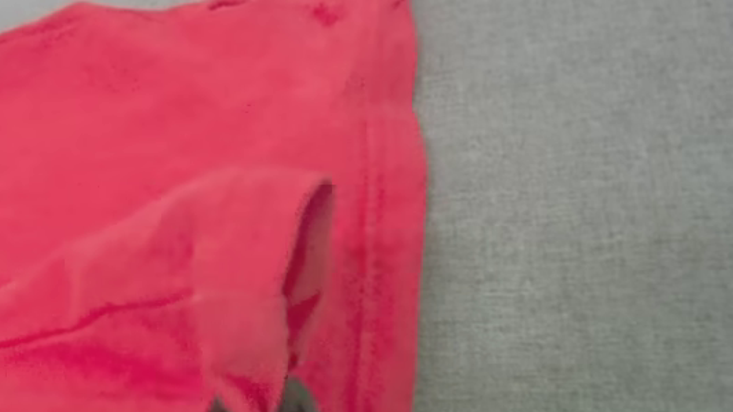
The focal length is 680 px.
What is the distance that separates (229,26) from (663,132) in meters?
0.167

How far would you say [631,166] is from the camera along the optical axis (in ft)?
0.776

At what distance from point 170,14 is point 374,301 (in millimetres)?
171

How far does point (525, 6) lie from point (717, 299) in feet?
0.438

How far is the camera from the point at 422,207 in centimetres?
23.0

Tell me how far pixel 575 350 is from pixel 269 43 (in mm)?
164

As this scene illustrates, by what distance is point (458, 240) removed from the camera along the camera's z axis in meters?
0.229

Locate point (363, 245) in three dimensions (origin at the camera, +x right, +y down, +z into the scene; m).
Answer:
(-0.002, 0.013, 0.216)

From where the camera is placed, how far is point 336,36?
276mm

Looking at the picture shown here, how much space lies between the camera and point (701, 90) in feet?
0.817

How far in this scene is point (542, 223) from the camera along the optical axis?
229 mm

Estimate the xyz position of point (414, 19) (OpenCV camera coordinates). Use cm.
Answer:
(1.8, -7.5, 29.3)

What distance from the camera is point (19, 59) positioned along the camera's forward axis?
308 millimetres

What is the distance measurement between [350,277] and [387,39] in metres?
0.110

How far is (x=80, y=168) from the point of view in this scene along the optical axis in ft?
0.854

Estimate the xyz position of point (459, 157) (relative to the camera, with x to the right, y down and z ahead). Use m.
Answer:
(0.031, -0.016, 0.248)

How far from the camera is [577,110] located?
9.90 inches

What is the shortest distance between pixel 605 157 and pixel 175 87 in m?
0.162
